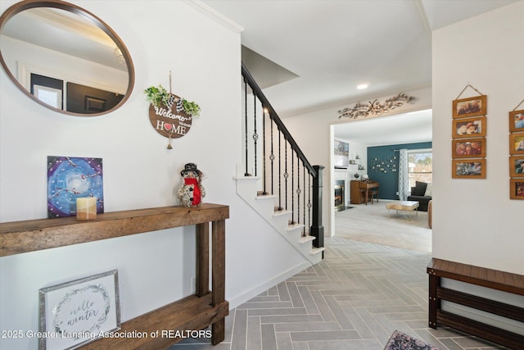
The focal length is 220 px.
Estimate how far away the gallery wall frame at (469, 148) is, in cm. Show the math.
Edges: (451, 148), (486, 147)
Physical span ≈ 27.9 cm
Apparent span = √((486 - 451)² + (148 - 147)²) = 35 px
Distance from the camera = focal length × physical span / apparent span = 220 × 27.9 / 35 = 175.4 cm
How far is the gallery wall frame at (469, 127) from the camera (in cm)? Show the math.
Edges: (452, 128), (486, 126)
Physical span ≈ 28.0 cm
Apparent span = √((486 - 452)² + (128 - 126)²) = 34 px
Distance from the camera = focal length × physical span / apparent span = 220 × 28.0 / 34 = 181.2 cm
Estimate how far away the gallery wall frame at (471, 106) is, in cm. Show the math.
Edges: (452, 108), (486, 105)
Physical span ≈ 28.2 cm
Apparent span = √((486 - 452)² + (108 - 105)²) = 34 px
Distance from the camera = focal length × physical span / apparent span = 220 × 28.2 / 34 = 182.5 cm
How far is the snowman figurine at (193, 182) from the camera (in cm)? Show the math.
Edges: (191, 162), (191, 207)
Physical span ≈ 31.4 cm
Apparent span = 207 - 162 = 45 px
Distance from the camera = focal length × physical span / apparent span = 220 × 31.4 / 45 = 153.5 cm
